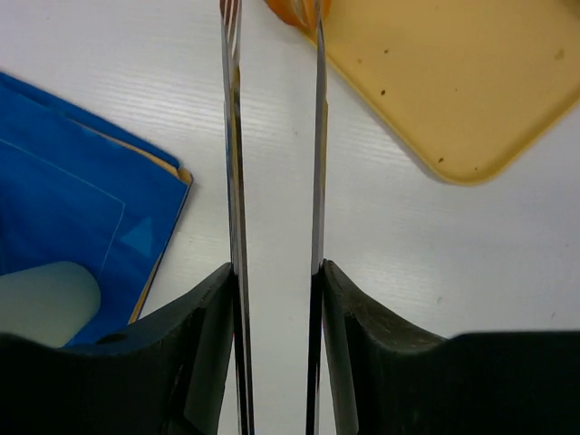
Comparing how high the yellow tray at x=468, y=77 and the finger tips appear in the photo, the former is higher.
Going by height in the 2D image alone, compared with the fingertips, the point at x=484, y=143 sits higher.
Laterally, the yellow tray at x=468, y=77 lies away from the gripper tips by 13 centimeters right.
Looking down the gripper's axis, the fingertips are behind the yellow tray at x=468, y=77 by 16 centimeters.
